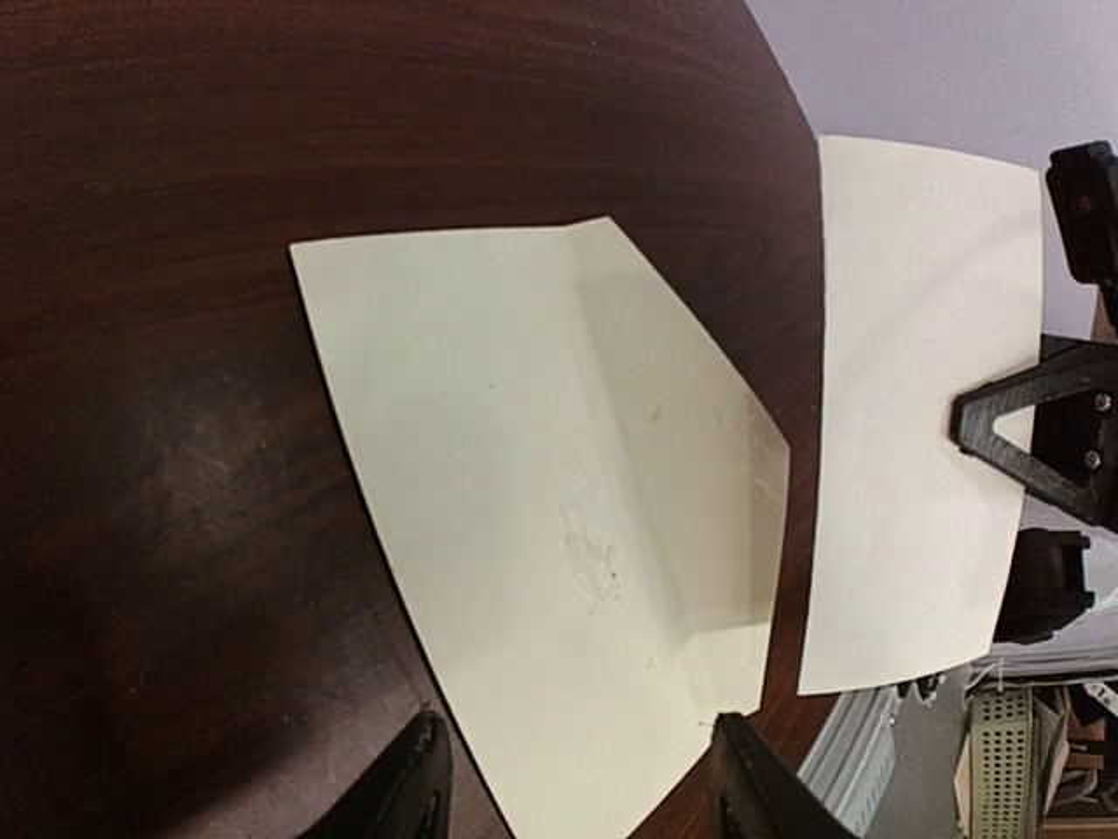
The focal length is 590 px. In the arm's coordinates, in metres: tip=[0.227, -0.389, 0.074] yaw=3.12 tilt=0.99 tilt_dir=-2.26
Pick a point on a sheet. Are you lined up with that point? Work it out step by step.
Sheet: at (572, 471)
Where the gripper would land if lowered vertically: (402, 692)
Offset right in the picture ≈ 0.058 m
Offset up in the picture ≈ 0.070 m
Picture right, in the arm's axes = (cos(yaw), sin(yaw)) = (cos(3.12), sin(3.12)) = (-1.000, 0.022)
Picture up, in the arm's axes = (-sin(yaw), cos(yaw)) = (-0.022, -1.000)
Move = offset right · picture right + offset up · picture up = 0.058 · (-1.000, 0.022) + 0.070 · (-0.022, -1.000) = (-0.060, -0.069) m
Target = tip + move = (0.227, -0.389) + (-0.060, -0.069) = (0.167, -0.458) m
Length of the move = √((-0.060)² + (-0.069)²) = 0.091 m
Lined up (within 0.02 m)? 0.091 ≥ 0.02, so no
